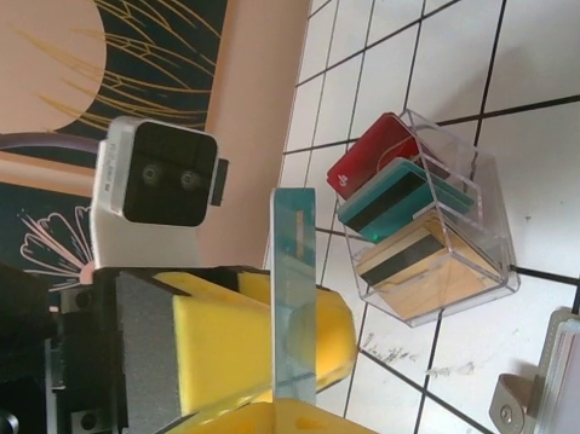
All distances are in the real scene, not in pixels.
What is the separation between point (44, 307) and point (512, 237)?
26.4cm

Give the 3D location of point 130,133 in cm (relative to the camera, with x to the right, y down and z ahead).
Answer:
(-6.4, -3.3, 19.0)

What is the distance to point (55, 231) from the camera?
68.7 cm

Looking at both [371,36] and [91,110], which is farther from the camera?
[91,110]

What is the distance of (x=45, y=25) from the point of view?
674 millimetres

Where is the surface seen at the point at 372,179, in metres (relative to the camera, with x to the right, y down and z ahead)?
(0.056, -0.025, 0.333)

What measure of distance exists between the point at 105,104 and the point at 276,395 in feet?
2.294

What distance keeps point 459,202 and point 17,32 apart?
654 millimetres

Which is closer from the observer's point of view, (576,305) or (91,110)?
(576,305)

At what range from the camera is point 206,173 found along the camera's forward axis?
0.209 meters

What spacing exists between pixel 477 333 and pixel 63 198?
60.2cm

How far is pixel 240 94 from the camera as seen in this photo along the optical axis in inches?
30.29

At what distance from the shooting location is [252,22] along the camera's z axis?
772mm

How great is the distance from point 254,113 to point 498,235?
0.538 m

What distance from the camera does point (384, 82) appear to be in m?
0.480

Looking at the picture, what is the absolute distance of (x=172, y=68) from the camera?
28.97 inches

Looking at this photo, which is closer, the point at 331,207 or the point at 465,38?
the point at 465,38

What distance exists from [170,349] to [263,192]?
656mm

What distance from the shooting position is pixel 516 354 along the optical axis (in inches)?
10.94

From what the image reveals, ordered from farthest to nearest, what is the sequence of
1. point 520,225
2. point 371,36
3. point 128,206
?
point 371,36, point 520,225, point 128,206

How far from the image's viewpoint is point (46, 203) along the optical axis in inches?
26.87

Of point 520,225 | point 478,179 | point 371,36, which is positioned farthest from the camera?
point 371,36

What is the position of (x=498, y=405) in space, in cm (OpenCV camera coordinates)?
(11.6, 10.5, 26.4)
